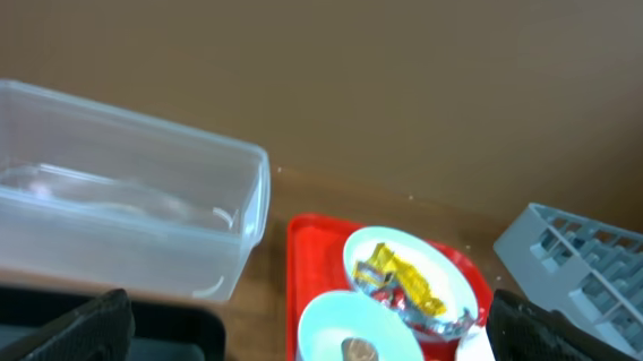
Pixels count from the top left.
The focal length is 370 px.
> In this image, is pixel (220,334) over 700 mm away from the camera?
nope
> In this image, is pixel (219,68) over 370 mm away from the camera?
yep
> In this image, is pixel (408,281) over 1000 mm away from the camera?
nope
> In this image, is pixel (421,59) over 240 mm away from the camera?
yep
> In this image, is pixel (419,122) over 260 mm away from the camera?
yep
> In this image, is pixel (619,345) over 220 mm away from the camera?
yep
